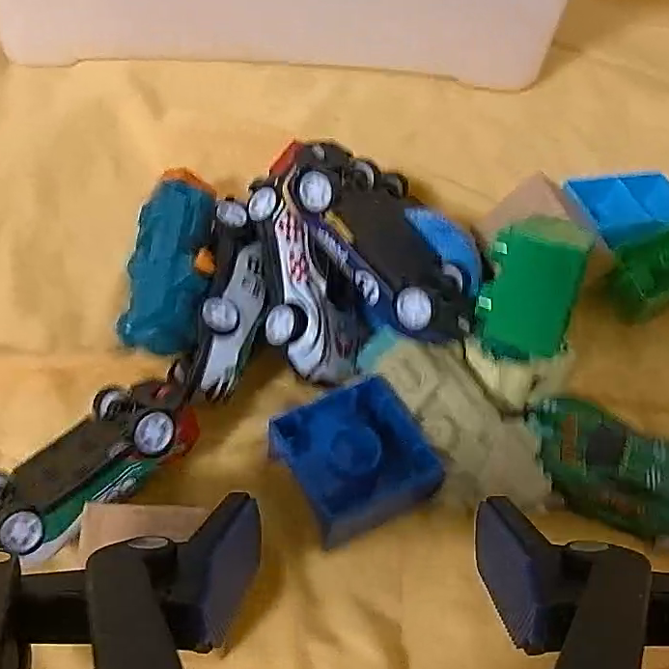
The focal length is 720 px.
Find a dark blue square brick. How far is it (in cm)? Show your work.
Pixel: (358, 461)
Endpoints: (320, 397), (392, 517)
Span in pixels = √((392 − 320)² + (517 − 397)²) = 140 px
Real span ≈ 3.4 cm
Distance from the camera = focal length × real span / span in pixels = 720 × 3.4 / 140 = 17.5 cm
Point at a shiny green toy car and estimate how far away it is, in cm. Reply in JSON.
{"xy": [632, 470], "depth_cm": 17.9}
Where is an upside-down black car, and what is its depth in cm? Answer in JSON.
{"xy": [77, 486], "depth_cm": 15.6}
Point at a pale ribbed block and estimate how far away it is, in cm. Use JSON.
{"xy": [468, 427], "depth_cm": 18.0}
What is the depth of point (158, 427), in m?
0.17
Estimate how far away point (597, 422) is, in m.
0.19
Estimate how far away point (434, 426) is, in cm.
18.1
